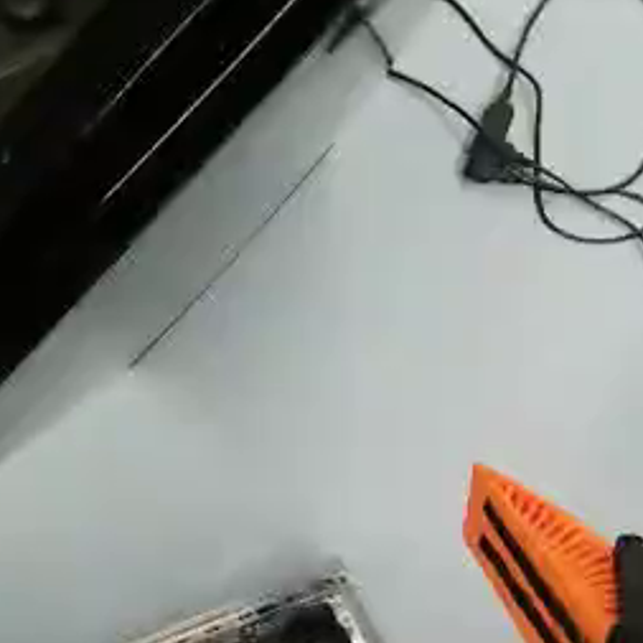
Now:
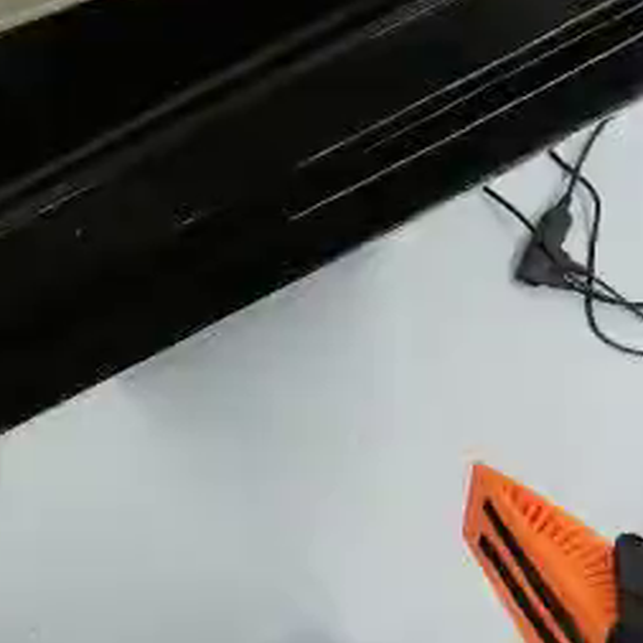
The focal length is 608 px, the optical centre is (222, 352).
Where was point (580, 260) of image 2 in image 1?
[526, 152]
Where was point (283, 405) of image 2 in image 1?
[244, 323]
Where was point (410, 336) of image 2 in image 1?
[363, 244]
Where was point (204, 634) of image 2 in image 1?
[188, 552]
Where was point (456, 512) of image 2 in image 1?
[422, 413]
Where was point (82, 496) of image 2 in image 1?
[55, 430]
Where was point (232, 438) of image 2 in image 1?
[196, 360]
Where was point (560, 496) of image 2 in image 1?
[524, 389]
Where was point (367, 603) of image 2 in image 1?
[343, 508]
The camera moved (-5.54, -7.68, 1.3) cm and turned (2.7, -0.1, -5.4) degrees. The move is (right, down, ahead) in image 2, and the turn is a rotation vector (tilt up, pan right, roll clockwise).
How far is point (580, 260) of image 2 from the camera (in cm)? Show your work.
Match in image 1: (526, 152)
Lens distortion: small
Without the rotation = (526, 152) rotated by (-2.7, 0.1, 5.4) degrees = (539, 212)
Parallax in y = 212 - 260 = -48 px
Pixels from centre = 212 - 352 = -140 px
Depth = (focal length · move down - pixels from centre · move ahead) / parallax = (608 · (-7.68) - (-140) · 1.3) / (-48) = (-4669.44 - (-182)) / (-48) = -4487.44 / (-48) = 93.5 cm
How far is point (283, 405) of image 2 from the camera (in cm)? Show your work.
Match in image 1: (244, 323)
Lens distortion: small
Without the rotation = (244, 323) rotated by (-2.7, 0.1, 5.4) degrees = (246, 354)
Parallax in y = 354 - 405 = -51 px
Pixels from centre = 354 - 352 = 2 px
Depth = (focal length · move down - pixels from centre · move ahead) / parallax = (608 · (-7.68) - 2 · 1.3) / (-51) = (-4669.44 - 2.6) / (-51) = -4672.04 / (-51) = 91.6 cm
